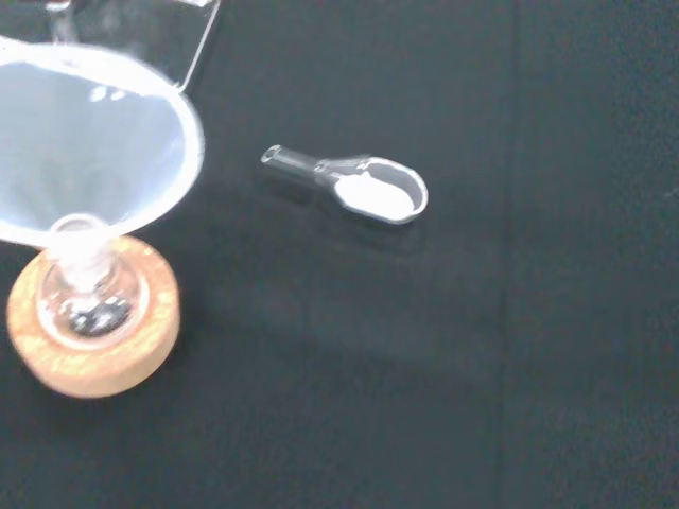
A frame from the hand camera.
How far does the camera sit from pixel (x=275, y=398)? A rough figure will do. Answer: Around 14in.
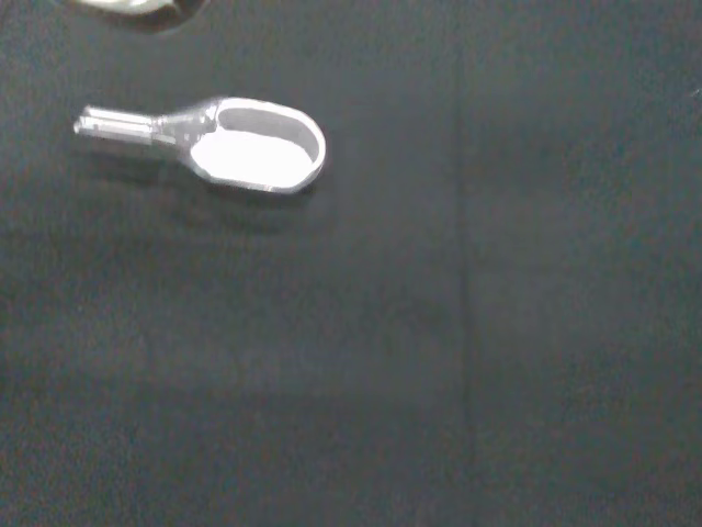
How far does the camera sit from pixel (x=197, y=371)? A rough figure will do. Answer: Around 10in.
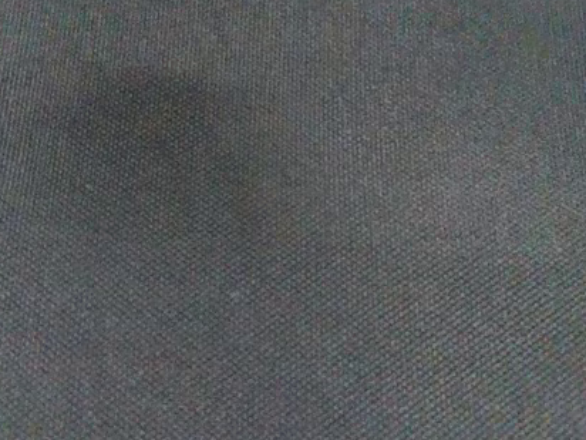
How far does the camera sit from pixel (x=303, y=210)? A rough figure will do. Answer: Around 5in.
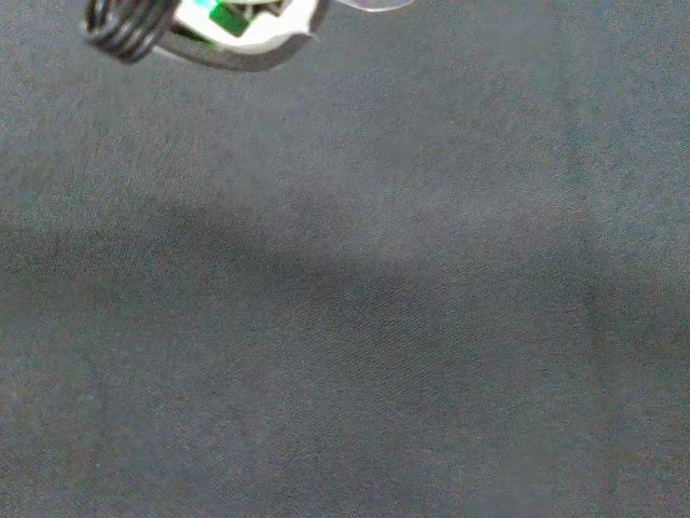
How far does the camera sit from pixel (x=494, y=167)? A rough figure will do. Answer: Around 8in.
